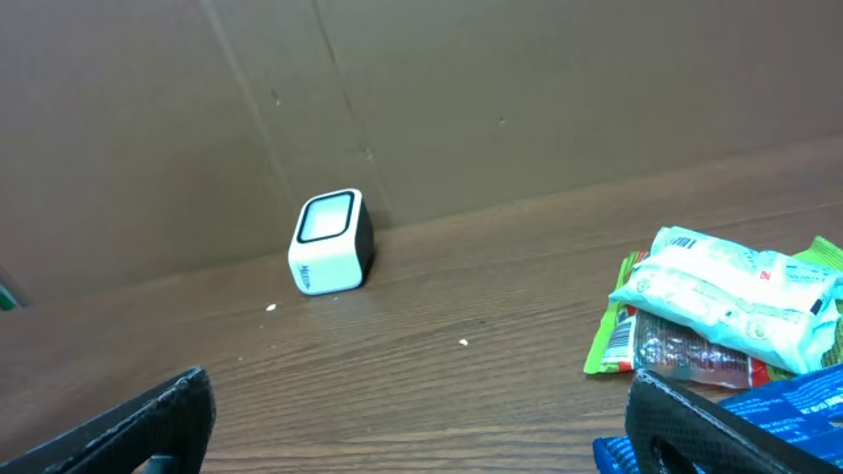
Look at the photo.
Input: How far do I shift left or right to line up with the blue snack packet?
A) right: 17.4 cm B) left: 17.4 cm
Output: A
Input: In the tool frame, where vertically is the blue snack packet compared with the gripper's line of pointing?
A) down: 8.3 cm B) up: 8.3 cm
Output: A
